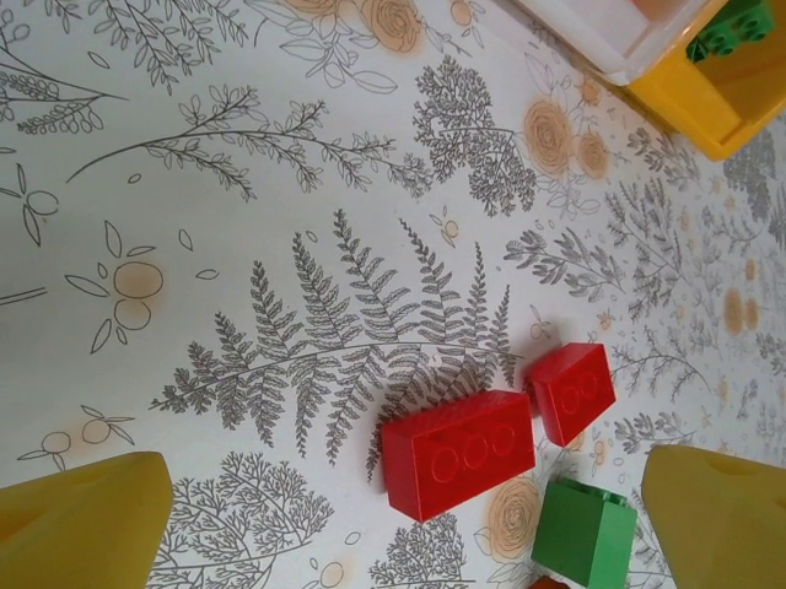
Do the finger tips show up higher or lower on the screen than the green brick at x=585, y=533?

The finger tips are higher in the photo.

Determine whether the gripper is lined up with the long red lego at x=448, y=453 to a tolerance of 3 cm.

Nope

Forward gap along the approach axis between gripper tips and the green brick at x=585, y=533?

The forward offset of the green brick at x=585, y=533 from the gripper's fingertips along the approach axis is 8.0 cm.

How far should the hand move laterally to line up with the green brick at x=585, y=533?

The left/right displacement of the green brick at x=585, y=533 relative to the tool tip is 8.5 cm to the right.

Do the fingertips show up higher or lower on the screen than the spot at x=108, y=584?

In the photo, the fingertips appear higher than the spot at x=108, y=584.

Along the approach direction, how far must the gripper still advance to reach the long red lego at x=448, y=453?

To be level with the long red lego at x=448, y=453, the gripper must still advance 6.4 cm.

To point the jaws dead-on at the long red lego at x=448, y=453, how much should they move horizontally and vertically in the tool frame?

To center the long red lego at x=448, y=453 on the tool axis, the gripper moves 1.7 cm to the right and 5.8 cm down.

